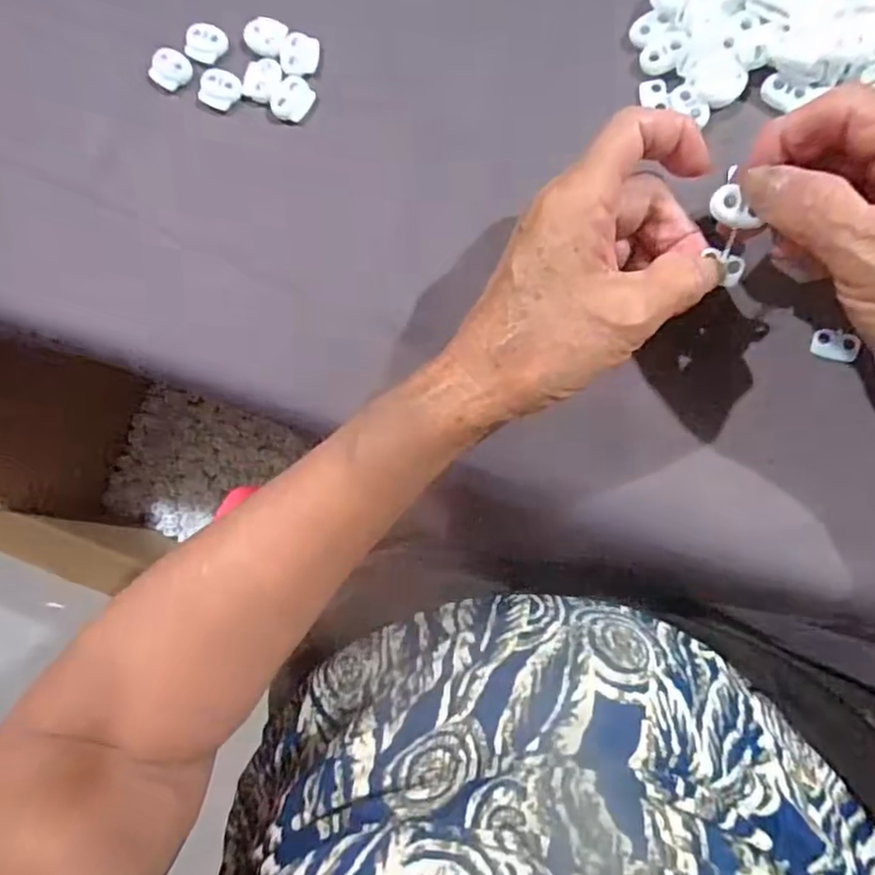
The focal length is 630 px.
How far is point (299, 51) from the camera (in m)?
0.32
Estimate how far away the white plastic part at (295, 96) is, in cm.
31.8
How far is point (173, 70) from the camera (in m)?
0.32
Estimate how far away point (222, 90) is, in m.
0.32
